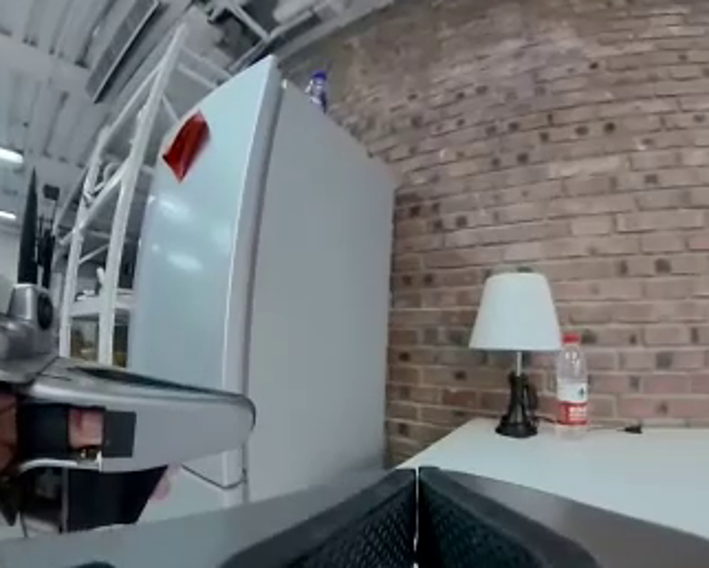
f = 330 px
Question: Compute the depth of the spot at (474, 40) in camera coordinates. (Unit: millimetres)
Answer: About 1038 mm

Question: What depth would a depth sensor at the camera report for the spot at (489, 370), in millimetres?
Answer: About 836 mm

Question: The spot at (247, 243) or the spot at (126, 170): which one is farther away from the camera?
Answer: The spot at (126, 170)

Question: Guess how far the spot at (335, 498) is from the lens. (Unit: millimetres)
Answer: About 84 mm

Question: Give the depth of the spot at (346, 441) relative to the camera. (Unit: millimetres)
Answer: About 795 mm

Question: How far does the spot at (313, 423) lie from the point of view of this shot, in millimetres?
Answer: About 707 mm

